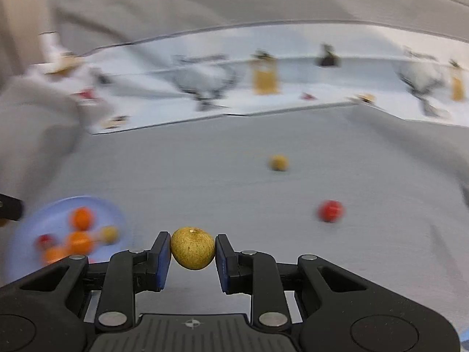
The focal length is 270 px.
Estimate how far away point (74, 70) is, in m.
0.61
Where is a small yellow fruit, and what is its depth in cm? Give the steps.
Pixel: (191, 244)
Endpoints: (190, 269), (195, 227)
Apparent size = sqrt((195 - 190)^2 + (269 - 227)^2) = 42 px
Physical size: about 2.1 cm
Depth = focal length * physical size / apparent size = 270 * 2.1 / 42 = 13.5 cm
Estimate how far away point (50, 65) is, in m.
0.54
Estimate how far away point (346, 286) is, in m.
0.07
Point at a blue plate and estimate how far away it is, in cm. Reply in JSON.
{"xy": [24, 259], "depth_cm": 34.8}
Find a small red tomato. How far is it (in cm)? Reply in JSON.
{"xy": [330, 211], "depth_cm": 34.7}
